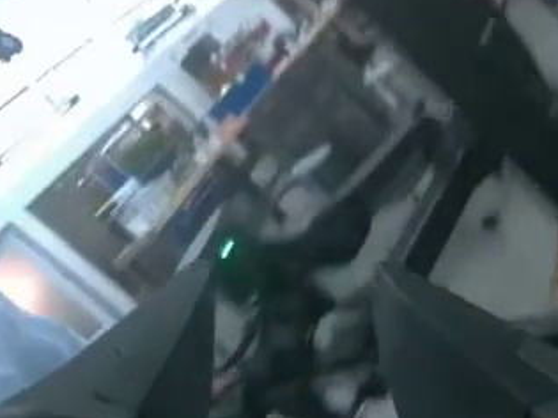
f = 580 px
range to point [139, 213]:
389 cm.
point [77, 160] distance from viewpoint:
391 cm.
point [170, 116] camera depth:
399 cm.
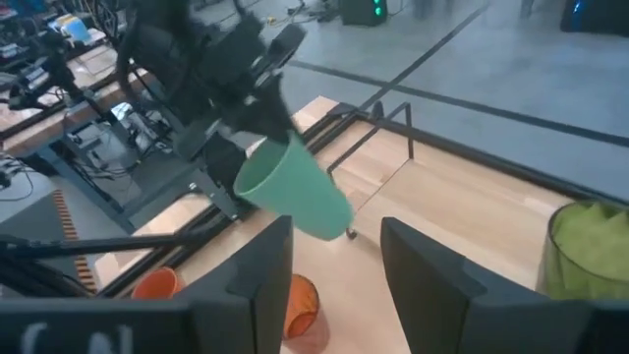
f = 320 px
range to point [224, 76]:
31 cm.
point [142, 123] distance from viewpoint:
280 cm.
point [597, 127] camera depth:
171 cm.
